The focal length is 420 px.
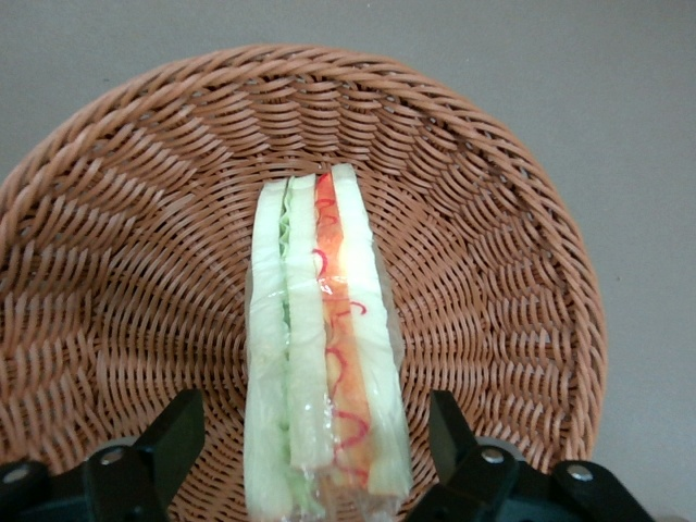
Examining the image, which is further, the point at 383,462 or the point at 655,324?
the point at 655,324

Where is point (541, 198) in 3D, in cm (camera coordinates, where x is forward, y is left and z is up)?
(19.6, -8.9, 3.2)

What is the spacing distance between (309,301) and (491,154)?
0.359 feet

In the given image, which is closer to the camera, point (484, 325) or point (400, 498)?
point (400, 498)

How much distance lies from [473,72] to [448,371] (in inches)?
6.90

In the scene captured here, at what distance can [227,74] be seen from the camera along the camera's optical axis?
17.6 centimetres

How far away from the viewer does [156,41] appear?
225 mm

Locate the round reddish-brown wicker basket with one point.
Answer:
[129,238]

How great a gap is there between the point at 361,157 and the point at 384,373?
5.17 inches

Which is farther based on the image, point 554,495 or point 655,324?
point 655,324

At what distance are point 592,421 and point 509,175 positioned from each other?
125 millimetres

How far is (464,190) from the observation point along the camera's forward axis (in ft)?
0.706

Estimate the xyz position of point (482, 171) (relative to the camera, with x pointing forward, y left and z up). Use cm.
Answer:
(20.1, -6.3, 4.6)

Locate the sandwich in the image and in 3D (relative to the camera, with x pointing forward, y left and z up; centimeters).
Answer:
(323, 347), at (13.5, 0.9, -2.6)

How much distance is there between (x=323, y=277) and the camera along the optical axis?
15.0 cm

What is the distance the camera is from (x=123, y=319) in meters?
0.219

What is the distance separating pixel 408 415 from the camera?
234mm

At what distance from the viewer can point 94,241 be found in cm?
20.6

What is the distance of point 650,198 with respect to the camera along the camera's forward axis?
0.267m
